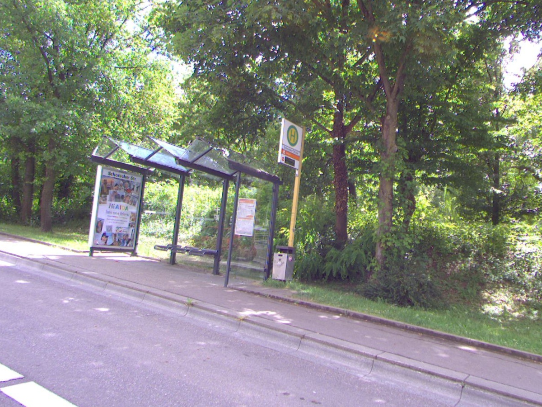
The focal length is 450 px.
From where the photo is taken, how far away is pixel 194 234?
678 inches

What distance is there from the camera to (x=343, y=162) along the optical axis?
1348cm

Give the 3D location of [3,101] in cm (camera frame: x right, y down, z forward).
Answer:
(-845, -311, 1518)

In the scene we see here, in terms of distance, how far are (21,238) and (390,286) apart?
10.6m

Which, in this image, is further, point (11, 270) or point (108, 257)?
point (108, 257)

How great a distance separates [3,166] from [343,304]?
71.2 ft

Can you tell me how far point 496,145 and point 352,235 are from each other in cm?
591

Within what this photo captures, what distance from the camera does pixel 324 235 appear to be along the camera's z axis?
50.2 ft

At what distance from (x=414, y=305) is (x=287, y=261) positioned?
2.91 meters

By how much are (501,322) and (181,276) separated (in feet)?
22.4

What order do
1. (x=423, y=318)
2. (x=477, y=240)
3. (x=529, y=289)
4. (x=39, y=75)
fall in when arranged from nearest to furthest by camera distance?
(x=423, y=318)
(x=529, y=289)
(x=477, y=240)
(x=39, y=75)

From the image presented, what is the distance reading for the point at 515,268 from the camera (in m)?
11.4

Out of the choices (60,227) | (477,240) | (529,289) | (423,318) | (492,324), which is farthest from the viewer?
(60,227)

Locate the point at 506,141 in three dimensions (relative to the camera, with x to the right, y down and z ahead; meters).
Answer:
(6.02, -1.52, 10.95)

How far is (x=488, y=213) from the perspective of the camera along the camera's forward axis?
1940 cm

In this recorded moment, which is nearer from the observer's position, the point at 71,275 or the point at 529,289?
the point at 71,275

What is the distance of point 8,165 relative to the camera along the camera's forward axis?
78.6 feet

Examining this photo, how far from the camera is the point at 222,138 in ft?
123

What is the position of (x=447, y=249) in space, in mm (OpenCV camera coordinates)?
(5315, 1333, 12903)

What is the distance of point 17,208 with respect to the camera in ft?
69.3

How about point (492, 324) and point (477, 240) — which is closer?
point (492, 324)

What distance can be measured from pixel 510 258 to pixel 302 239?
6.05 meters

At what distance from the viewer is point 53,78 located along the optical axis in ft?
53.7
